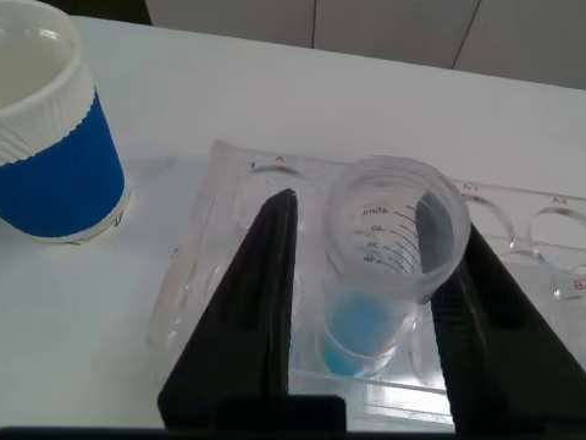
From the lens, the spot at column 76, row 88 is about 13.9 centimetres away.
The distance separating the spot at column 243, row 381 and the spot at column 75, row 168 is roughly 12.9 centimetres.
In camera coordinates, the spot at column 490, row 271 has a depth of 8.5 centimetres.
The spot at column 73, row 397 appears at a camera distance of 16.2 centimetres.
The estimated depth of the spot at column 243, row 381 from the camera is 6.8 centimetres.
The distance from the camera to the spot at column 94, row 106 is 15.3 centimetres.
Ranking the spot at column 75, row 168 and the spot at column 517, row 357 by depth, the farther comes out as the spot at column 75, row 168.
